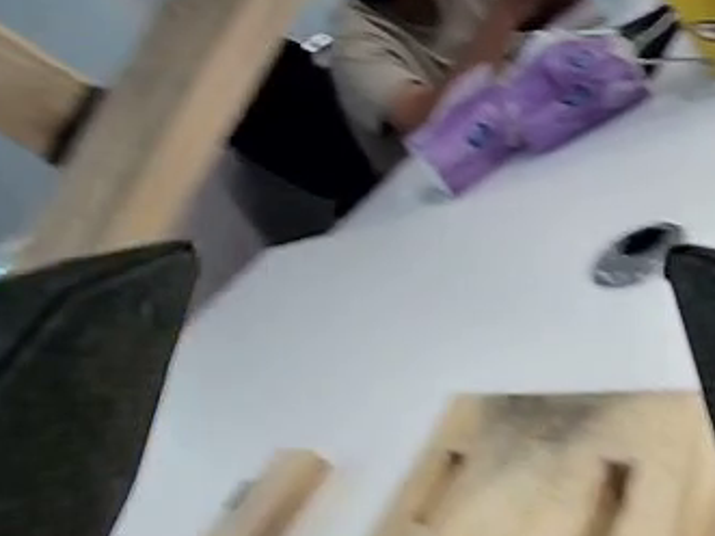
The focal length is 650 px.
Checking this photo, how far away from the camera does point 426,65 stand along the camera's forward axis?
122.3 centimetres

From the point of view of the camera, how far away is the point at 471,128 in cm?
67.3

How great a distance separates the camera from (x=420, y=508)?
0.27m

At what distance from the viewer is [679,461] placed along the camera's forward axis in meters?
0.20

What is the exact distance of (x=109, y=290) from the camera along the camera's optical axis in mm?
78

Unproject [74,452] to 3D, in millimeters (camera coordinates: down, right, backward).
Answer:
(19, -30, -73)

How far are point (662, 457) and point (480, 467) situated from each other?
7.6 cm

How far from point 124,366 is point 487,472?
0.21 m

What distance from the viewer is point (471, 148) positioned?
2.217 feet

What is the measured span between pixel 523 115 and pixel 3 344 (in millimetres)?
606

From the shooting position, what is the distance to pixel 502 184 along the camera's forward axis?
62.6cm

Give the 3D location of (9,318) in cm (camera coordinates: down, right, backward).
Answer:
(0.5, -3.5, -7.0)

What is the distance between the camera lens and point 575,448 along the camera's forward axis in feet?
0.78

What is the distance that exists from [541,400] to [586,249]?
17.0 cm

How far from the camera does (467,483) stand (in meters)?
0.26

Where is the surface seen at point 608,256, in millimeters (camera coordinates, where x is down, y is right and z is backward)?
(-7, 150, -382)

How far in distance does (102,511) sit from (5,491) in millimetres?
17

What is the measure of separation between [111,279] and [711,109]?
503 mm
